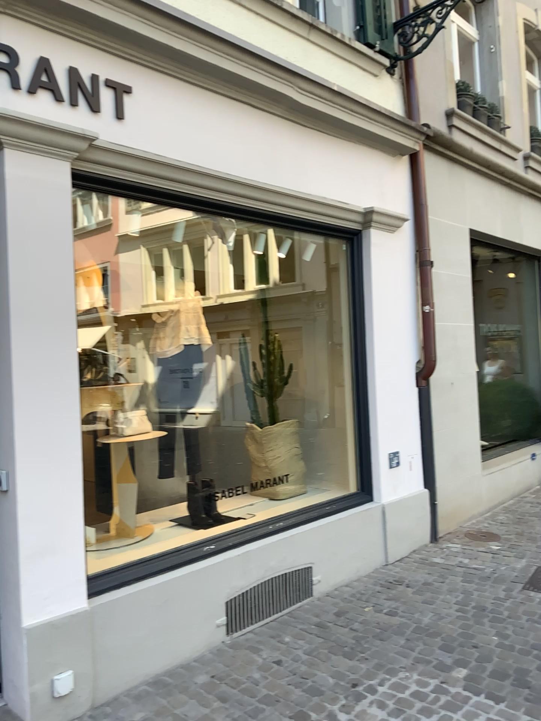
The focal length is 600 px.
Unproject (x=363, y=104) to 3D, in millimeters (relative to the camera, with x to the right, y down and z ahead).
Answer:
(641, -1773, 4184)

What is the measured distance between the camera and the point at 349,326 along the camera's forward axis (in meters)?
4.61

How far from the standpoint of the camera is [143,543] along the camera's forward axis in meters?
3.31

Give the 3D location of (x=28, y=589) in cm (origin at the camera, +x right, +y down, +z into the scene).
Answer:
(-105, 99, 258)

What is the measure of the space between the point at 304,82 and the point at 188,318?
165cm

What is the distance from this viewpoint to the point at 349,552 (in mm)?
4184

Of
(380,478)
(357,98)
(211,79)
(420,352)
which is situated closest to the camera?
(211,79)

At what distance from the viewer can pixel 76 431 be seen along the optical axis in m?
2.77

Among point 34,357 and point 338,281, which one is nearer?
point 34,357

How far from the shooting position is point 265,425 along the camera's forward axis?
473 centimetres

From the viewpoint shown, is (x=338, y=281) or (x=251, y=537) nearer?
(x=251, y=537)

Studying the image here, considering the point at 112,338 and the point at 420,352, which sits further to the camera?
the point at 420,352

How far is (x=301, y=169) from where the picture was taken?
3.98m

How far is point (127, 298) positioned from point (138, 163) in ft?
4.47

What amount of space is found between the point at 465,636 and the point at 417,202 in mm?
3199

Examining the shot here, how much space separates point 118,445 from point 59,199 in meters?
1.60

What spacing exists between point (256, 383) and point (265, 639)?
6.59ft

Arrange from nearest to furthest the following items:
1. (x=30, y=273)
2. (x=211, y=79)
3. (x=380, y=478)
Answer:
(x=30, y=273) < (x=211, y=79) < (x=380, y=478)

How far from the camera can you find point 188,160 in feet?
10.8

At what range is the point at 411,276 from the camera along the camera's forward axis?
4859 millimetres

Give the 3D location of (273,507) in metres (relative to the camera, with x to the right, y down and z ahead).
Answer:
(0.01, 1.05, 4.25)

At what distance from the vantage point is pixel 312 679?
9.57 ft

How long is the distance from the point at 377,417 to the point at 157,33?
2.89m
